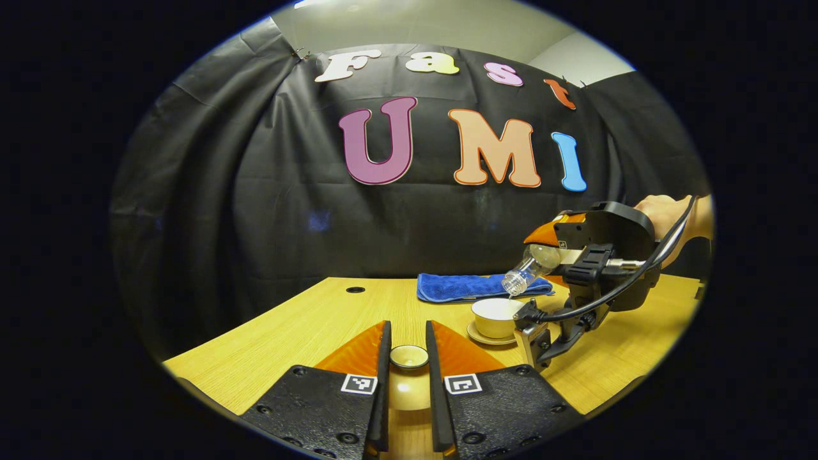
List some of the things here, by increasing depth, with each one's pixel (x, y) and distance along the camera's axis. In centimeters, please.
- white cup: [494, 317], 22.7 cm
- blue towel: [430, 288], 44.5 cm
- purple letter U: [359, 165], 58.1 cm
- blue letter I: [572, 181], 59.1 cm

